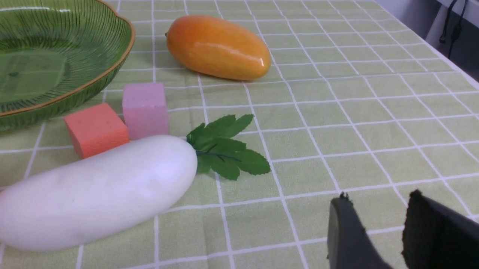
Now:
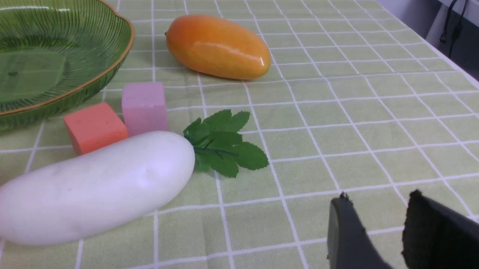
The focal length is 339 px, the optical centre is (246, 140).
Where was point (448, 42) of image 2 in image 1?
[448, 43]
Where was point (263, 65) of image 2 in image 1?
[263, 66]
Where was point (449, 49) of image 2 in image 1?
[448, 49]
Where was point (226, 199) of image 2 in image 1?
[226, 199]
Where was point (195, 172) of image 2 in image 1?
[196, 175]
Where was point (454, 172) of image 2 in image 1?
[454, 172]
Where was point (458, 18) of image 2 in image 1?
[458, 18]
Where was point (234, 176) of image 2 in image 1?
[235, 179]
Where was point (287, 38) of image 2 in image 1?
[287, 39]
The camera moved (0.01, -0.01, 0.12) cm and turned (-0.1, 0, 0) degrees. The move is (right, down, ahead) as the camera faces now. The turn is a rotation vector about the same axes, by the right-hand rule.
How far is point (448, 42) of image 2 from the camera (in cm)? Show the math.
Same point in image 1: (448, 43)
Lens distortion: small
Corrected for the turn = (448, 43) rotated by (0.1, 0, 0) degrees = (448, 42)
Disparity in x = 448 − 448 = 0 px, too small to triangulate
Estimated depth ≈ 75.4 cm
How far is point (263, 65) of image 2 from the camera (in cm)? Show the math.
Same point in image 1: (263, 66)
Lens distortion: small
Corrected for the turn = (263, 66) rotated by (0.1, 0, 0) degrees = (263, 65)
Disparity in x = 263 − 263 = 0 px, too small to triangulate
Estimated depth ≈ 36.2 cm
